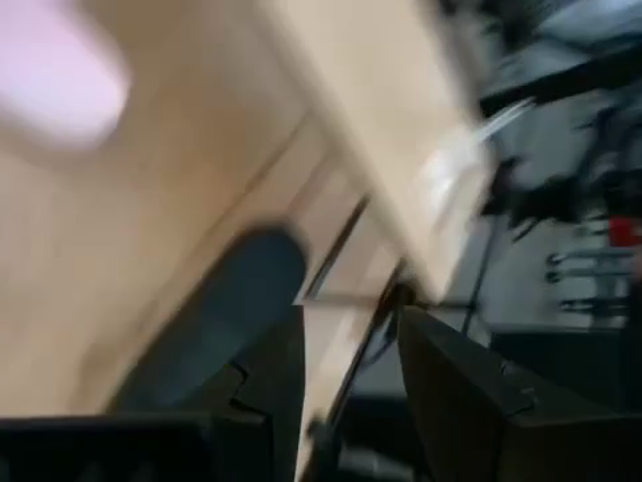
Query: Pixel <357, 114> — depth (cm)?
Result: Around 27.4 cm.
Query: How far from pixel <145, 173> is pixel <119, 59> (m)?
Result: Around 0.084 m.
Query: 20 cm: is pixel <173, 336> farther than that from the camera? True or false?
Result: True.
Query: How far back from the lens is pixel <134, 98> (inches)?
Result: Around 12.5 in.
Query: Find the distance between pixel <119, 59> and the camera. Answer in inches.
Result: Around 12.3 in.
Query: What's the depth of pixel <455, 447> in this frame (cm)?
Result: Around 7.4 cm.
